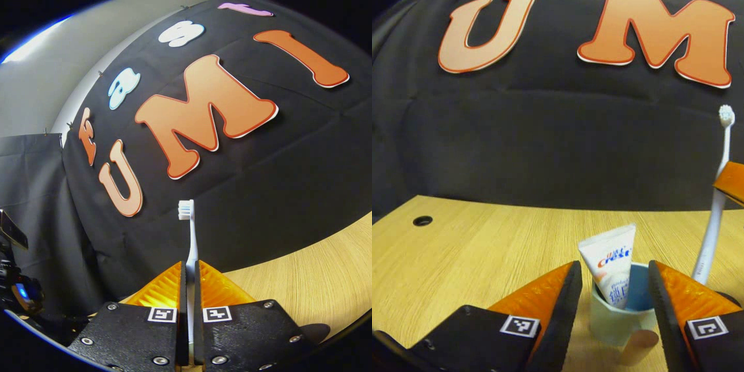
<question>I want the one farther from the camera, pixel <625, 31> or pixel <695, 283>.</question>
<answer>Pixel <625, 31>.</answer>
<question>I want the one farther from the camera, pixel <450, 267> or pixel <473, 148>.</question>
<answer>Pixel <473, 148>.</answer>
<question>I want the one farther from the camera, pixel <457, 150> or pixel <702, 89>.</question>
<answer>Pixel <457, 150>.</answer>
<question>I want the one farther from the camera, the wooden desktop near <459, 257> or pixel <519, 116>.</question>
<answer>Pixel <519, 116>.</answer>
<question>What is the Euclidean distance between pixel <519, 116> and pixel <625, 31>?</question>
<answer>33.1 cm.</answer>
